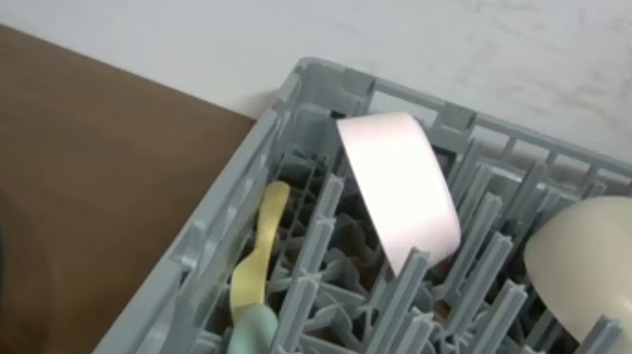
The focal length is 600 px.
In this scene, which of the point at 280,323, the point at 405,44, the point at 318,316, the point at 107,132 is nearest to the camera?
the point at 280,323

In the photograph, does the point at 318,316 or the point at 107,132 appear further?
the point at 107,132

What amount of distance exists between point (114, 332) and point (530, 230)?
439 millimetres

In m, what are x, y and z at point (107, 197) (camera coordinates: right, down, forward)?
(-0.155, 0.015, 0.438)

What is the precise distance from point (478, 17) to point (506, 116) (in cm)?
10.0

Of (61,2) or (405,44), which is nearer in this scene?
(405,44)

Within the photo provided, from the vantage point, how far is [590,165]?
55.4 centimetres

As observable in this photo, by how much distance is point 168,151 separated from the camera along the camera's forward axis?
0.53 metres

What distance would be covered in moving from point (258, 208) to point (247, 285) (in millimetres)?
85

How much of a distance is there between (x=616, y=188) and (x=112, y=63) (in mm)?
532

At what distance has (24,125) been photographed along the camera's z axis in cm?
48.9

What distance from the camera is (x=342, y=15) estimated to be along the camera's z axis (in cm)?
58.6

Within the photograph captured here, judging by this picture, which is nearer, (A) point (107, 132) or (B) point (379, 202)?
(B) point (379, 202)

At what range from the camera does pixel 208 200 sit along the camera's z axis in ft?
0.92

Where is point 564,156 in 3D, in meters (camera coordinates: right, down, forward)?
(0.228, -0.018, 0.555)

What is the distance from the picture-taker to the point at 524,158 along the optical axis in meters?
0.56

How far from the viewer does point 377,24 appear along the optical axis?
582 mm

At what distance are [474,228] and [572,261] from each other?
0.07 metres

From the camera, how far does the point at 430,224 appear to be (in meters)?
0.36

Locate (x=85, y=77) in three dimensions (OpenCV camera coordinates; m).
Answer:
(-0.239, -0.103, 0.610)

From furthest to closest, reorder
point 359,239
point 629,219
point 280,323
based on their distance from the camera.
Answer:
1. point 359,239
2. point 629,219
3. point 280,323

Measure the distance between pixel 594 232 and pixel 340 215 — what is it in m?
0.17

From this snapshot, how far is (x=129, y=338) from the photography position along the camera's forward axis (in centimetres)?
19.1
